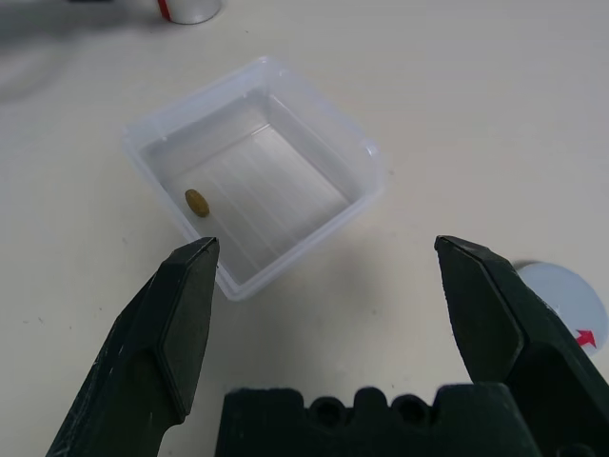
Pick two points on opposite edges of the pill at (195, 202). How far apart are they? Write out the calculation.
Real size: about 1.9 cm
Edges: (185, 192), (207, 214)
Size in pixels = sqrt((207 - 185)^2 + (214 - 192)^2) = 31 px
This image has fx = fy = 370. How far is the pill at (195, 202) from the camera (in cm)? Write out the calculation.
Depth = focal length * real size / size in pixels = 370 * 1.9 / 31 = 22.7 cm
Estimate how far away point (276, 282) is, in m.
0.211
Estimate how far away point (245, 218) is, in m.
0.232
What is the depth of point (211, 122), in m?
0.247
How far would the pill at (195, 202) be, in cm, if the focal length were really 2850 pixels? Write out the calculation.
Depth = focal length * real size / size in pixels = 2850 * 1.9 / 31 = 174.7 cm
